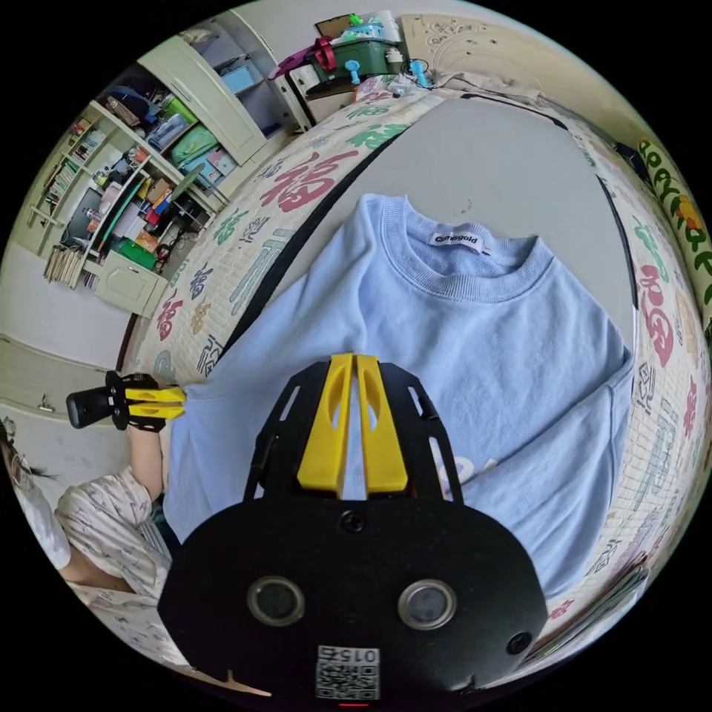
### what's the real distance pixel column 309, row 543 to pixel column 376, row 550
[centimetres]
1.6 cm.

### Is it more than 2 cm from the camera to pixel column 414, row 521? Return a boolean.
True

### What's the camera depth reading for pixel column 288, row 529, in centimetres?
4.2 cm.

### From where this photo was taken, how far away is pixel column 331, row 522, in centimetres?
4.4 cm.

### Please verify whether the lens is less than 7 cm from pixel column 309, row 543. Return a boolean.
True

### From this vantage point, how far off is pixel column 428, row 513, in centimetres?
4.5 cm.

